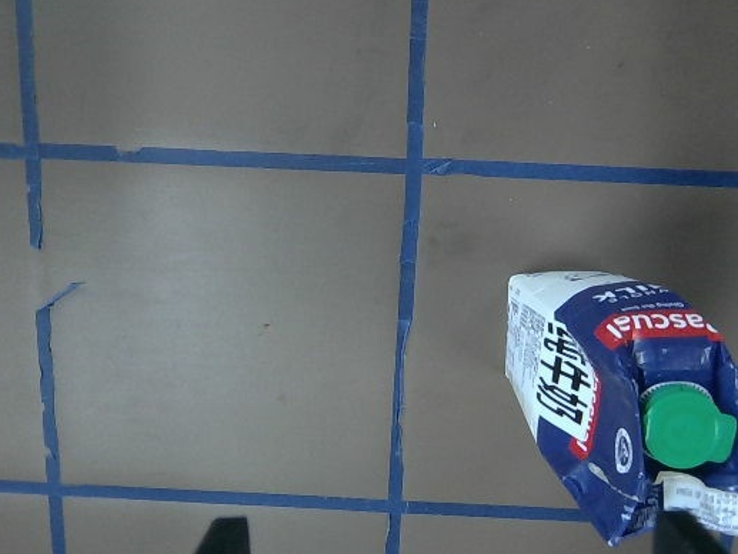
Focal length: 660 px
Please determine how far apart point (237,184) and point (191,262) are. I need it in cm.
~6.0 cm
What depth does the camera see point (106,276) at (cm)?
~44.8 cm
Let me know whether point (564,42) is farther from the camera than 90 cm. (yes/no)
no
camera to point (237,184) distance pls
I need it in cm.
~43.1 cm
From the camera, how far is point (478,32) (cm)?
~40.3 cm
